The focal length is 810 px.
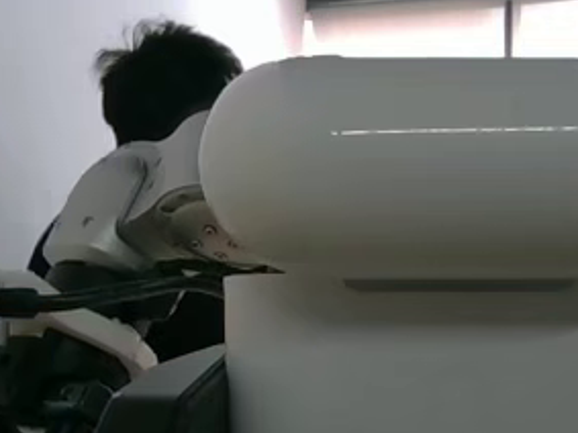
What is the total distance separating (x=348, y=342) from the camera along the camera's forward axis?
0.08m

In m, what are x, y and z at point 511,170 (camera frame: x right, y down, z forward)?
(0.020, -0.004, 0.071)

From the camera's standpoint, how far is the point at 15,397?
0.29m

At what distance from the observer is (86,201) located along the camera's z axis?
0.36 meters

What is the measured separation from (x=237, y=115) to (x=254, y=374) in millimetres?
27

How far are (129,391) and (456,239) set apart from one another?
0.115ft

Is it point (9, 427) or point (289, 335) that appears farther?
point (9, 427)

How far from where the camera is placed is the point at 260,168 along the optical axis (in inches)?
2.97

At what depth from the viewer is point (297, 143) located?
74 millimetres

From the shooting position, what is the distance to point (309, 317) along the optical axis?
84mm

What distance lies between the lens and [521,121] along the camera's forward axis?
7.2cm

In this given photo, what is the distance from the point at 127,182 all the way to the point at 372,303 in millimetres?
278

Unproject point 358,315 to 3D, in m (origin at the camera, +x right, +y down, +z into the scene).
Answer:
(0.007, 0.010, 0.083)

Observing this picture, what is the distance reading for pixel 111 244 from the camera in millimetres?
338

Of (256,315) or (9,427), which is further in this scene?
(9,427)

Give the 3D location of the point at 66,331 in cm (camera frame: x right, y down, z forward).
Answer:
(-8.0, 4.3, 30.3)

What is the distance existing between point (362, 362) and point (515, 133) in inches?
1.11

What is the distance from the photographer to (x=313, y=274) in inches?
3.22

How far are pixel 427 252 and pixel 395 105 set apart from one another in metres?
0.01
